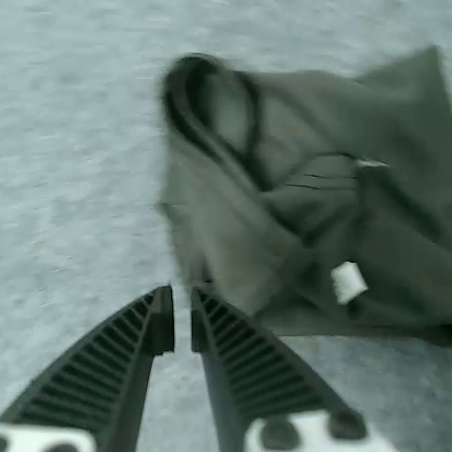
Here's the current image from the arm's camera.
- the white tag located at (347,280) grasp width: 1.6 cm.
